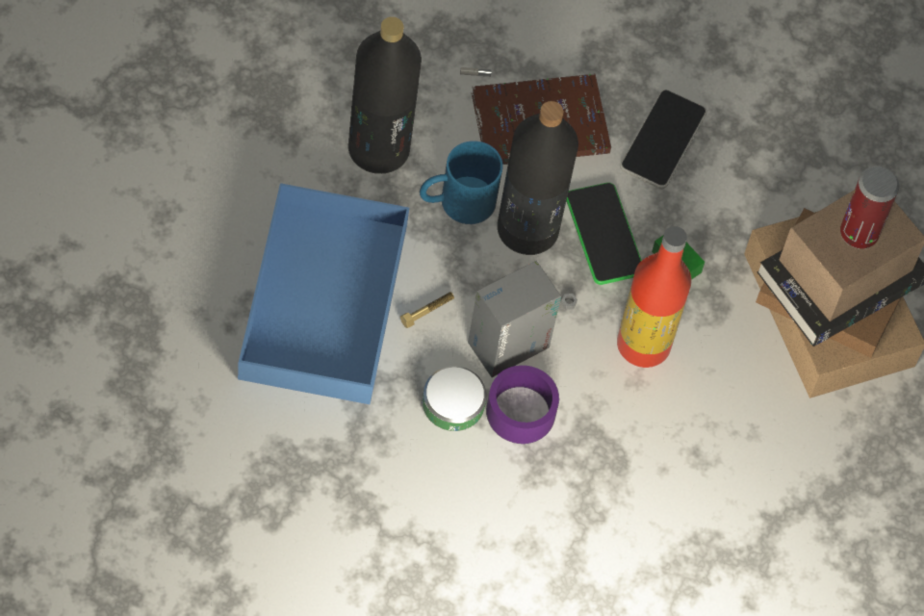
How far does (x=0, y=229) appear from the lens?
4.133 meters

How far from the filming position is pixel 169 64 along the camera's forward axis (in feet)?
14.039

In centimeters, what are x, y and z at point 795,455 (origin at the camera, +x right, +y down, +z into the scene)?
(45.2, 20.0, 406.9)

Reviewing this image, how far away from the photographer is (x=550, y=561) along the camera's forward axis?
13.015 ft

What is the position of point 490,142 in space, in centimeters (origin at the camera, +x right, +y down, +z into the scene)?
(4.0, -23.3, 424.1)

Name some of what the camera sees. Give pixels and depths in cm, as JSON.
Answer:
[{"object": "can", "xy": [869, 207], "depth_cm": 387.3}, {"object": "battery", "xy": [475, 71], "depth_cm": 430.4}]

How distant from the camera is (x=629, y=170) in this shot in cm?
424.9

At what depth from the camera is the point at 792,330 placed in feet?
13.458

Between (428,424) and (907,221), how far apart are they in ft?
2.278

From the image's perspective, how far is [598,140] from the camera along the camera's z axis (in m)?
4.258

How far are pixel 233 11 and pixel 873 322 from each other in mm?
1029

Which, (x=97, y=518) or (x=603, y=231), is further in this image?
(x=603, y=231)

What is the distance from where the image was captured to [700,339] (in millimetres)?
4141

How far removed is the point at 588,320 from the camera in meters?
4.141

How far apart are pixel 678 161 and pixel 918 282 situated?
0.406 meters

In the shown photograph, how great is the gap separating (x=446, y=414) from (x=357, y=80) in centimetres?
46.7
